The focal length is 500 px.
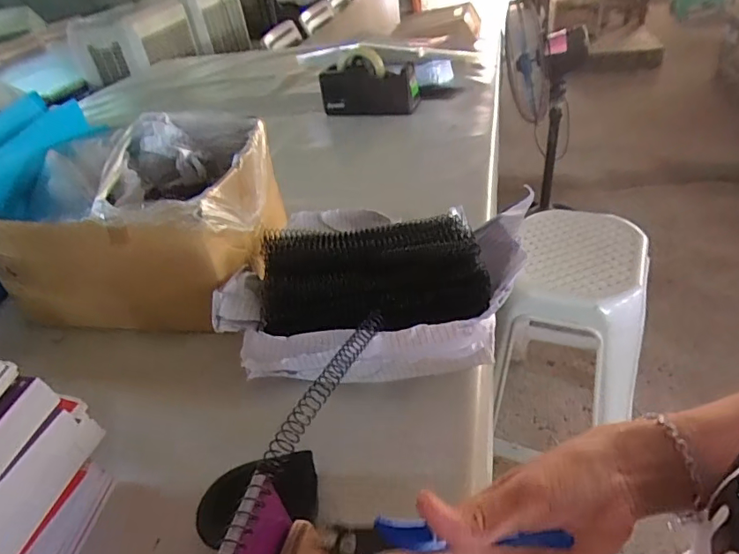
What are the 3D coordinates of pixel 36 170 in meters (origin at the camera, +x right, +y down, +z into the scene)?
(-0.371, -0.119, 0.557)

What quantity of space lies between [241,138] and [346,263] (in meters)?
0.228

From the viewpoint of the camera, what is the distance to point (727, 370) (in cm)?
131.4

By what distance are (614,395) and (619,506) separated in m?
0.730

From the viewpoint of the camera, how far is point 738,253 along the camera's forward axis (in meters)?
1.593

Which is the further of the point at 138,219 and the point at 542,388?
the point at 542,388

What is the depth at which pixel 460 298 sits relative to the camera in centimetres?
47.5

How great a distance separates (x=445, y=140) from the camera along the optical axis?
2.785 feet

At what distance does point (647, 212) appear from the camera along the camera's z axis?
1.794m

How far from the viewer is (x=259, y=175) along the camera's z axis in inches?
22.42

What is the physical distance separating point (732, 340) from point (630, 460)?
140.4 cm

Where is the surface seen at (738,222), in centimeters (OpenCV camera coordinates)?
(123.8, -18.2, 167.6)

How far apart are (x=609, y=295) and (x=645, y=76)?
206.7 cm

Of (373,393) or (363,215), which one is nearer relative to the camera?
(373,393)

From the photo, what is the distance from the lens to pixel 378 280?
48.3 centimetres

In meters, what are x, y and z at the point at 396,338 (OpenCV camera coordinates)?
(0.022, 0.051, 0.417)

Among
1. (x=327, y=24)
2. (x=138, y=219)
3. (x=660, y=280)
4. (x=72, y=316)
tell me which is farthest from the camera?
(x=327, y=24)

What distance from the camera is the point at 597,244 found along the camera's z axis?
97.8cm

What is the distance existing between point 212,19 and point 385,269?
2.125 meters

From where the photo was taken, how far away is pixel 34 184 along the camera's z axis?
1.806 ft

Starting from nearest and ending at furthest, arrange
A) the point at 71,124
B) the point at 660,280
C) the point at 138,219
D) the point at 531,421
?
the point at 138,219, the point at 71,124, the point at 531,421, the point at 660,280

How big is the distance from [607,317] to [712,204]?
123.1 cm

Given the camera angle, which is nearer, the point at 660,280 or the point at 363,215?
the point at 363,215
